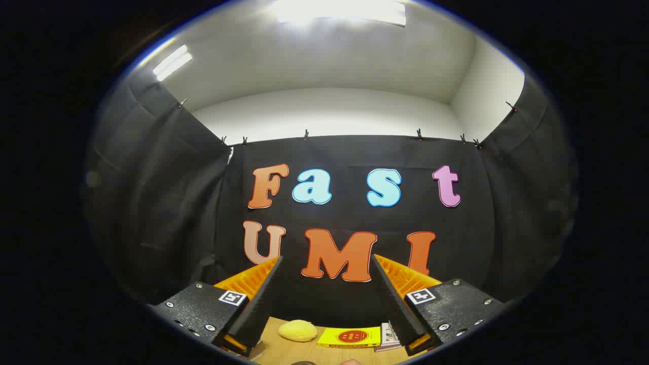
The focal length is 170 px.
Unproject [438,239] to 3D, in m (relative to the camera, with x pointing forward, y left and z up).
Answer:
(0.685, -0.561, -0.293)

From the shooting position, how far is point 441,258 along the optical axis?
0.640m

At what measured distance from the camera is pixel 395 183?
0.852m

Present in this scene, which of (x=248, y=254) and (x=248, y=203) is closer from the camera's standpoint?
(x=248, y=254)

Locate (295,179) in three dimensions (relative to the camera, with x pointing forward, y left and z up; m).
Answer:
(1.014, 0.205, 0.068)

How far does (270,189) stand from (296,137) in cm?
49.5

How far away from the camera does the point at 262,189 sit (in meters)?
1.041

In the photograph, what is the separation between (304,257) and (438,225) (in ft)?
2.387

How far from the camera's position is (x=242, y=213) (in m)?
1.007

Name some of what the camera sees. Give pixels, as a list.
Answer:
- small printed booklet (389, 335)

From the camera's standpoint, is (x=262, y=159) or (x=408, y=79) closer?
(x=262, y=159)

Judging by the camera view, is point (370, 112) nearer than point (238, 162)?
No

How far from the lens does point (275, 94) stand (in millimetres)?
1949

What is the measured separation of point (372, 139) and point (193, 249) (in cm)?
146.3

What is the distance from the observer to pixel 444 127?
4.945 ft

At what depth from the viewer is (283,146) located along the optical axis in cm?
117.2

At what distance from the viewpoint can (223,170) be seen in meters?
1.195

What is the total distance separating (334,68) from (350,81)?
1.031 ft
